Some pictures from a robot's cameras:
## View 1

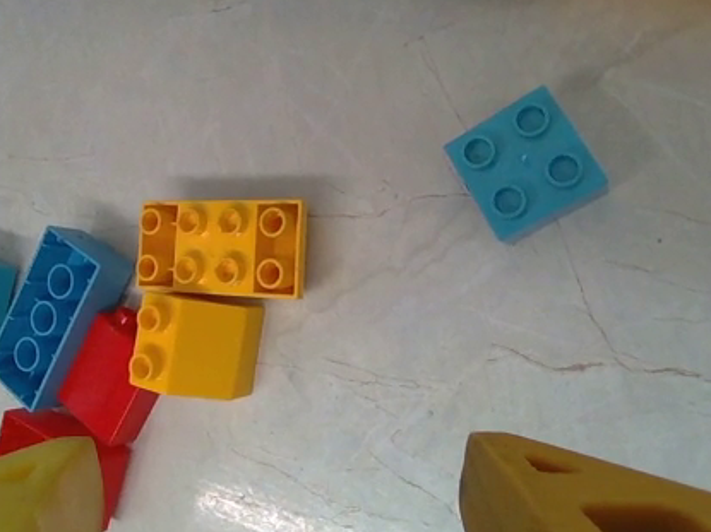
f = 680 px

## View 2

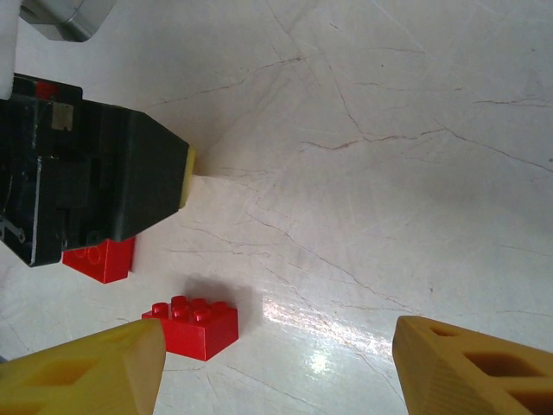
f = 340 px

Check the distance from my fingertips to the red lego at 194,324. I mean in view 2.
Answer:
10 centimetres
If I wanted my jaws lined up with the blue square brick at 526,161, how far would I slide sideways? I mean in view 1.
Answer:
7 centimetres to the right
